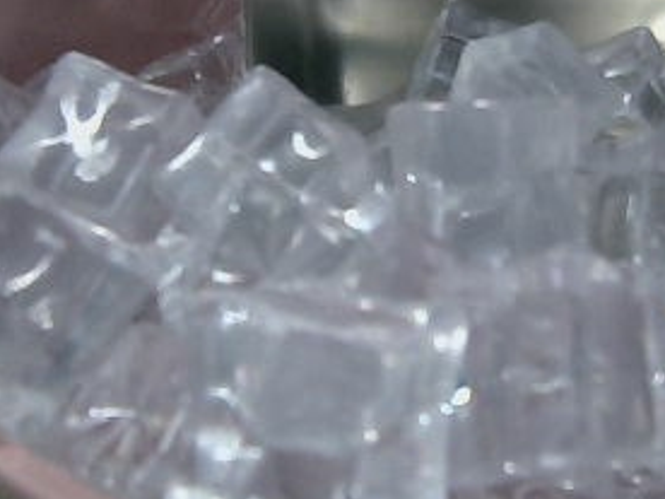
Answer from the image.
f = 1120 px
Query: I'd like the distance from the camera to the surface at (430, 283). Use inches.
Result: Roughly 5.9 in
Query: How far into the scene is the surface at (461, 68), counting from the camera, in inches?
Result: Roughly 6.9 in
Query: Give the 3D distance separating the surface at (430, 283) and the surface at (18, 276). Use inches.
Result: Roughly 2.1 in
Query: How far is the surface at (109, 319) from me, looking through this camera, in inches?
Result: Roughly 6.0 in
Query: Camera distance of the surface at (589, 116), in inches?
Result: Roughly 6.6 in
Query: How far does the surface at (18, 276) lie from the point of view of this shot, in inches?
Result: Roughly 6.1 in
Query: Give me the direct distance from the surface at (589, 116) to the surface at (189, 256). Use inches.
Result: Roughly 2.5 in
